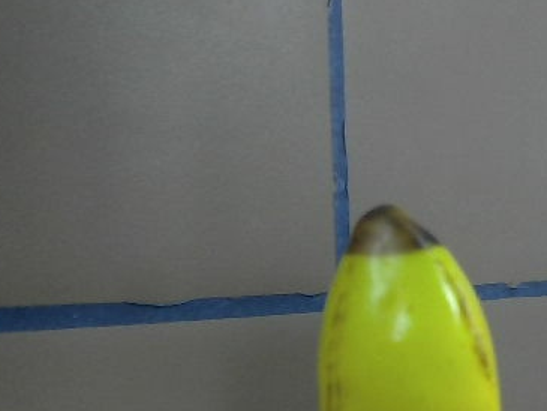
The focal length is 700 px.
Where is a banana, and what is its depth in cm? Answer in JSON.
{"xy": [409, 393], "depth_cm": 14.1}
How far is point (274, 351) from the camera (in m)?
0.341
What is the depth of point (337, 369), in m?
0.150
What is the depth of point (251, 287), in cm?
33.8
